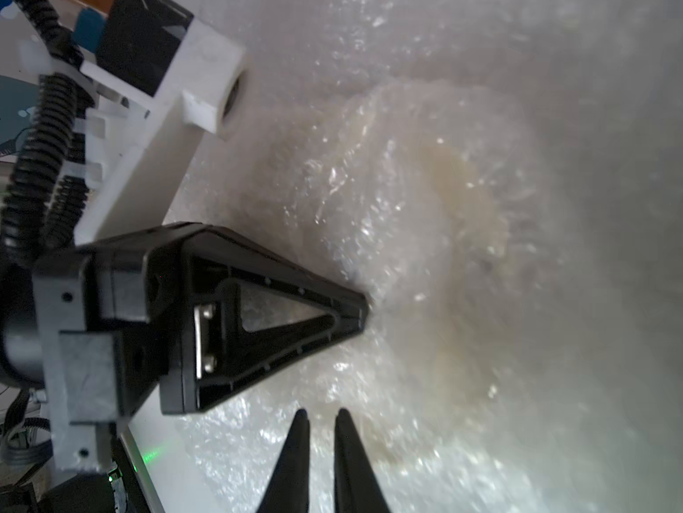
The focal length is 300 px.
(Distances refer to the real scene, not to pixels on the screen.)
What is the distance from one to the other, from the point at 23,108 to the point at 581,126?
529 millimetres

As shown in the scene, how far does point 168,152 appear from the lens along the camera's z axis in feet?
0.353

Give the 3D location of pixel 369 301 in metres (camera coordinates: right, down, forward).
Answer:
(0.012, 0.019, 0.137)

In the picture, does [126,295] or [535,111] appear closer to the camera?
[126,295]

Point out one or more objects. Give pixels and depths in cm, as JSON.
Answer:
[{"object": "cream plate", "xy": [459, 212], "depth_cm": 11.1}]

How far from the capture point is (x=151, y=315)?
87 mm

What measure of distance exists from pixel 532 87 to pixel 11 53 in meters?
0.499

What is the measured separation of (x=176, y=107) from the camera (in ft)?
0.320

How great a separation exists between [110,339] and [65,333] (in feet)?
0.043

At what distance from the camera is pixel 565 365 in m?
0.109

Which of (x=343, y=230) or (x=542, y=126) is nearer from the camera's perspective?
(x=542, y=126)

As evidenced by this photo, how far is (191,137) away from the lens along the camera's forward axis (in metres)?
0.112

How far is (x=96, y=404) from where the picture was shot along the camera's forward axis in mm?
84

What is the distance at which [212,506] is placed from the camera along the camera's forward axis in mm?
242

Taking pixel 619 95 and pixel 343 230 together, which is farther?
pixel 343 230

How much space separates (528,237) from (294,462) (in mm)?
97

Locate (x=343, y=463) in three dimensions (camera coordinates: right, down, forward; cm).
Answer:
(0.0, 4.6, 7.2)

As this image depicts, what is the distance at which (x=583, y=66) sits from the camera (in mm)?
99
